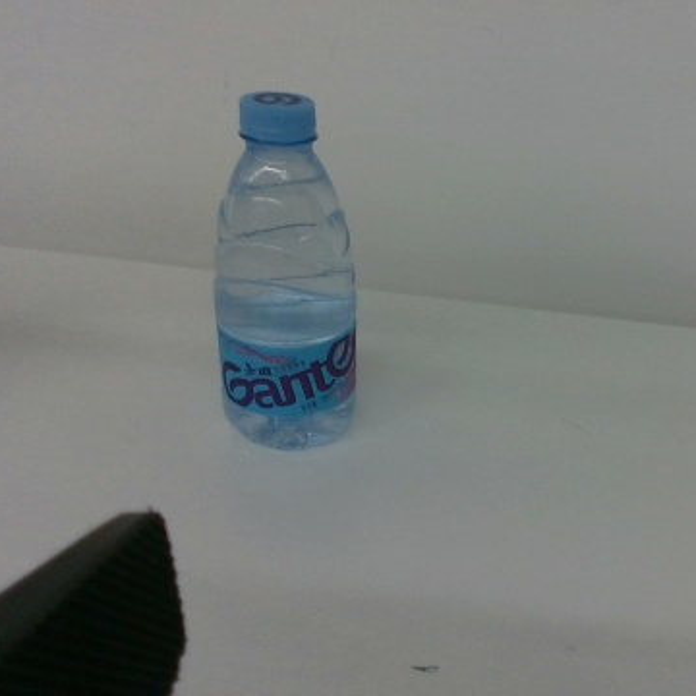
Looking at this frame, how far are the fingertips from the bottle? (Unit: centimetres) -> 29 cm.
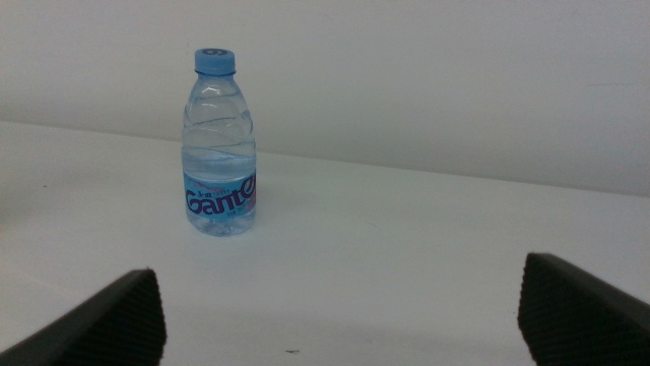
Looking at this frame, how far are the fingertips from the bottle? (Unit: centimetres) -> 29 cm.
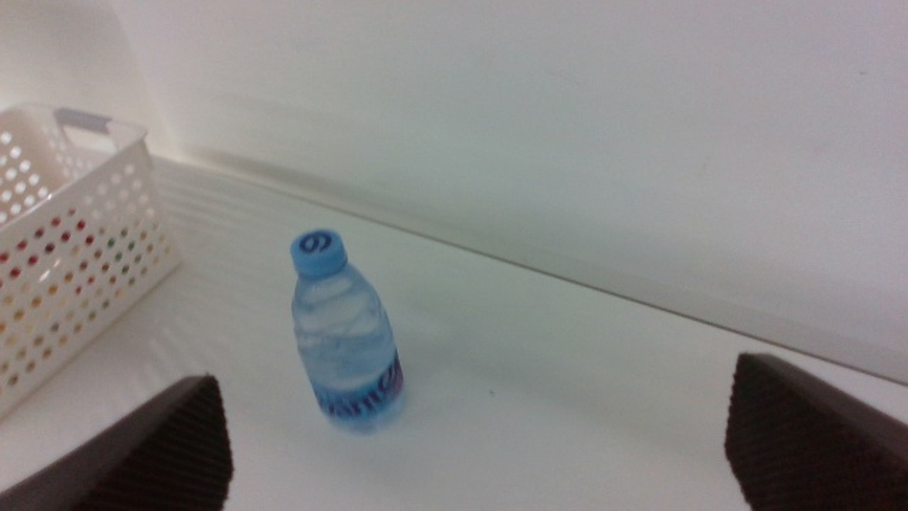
Looking at this frame, how far are the fingertips from the bottle? (Unit: centimetres) -> 31 cm.
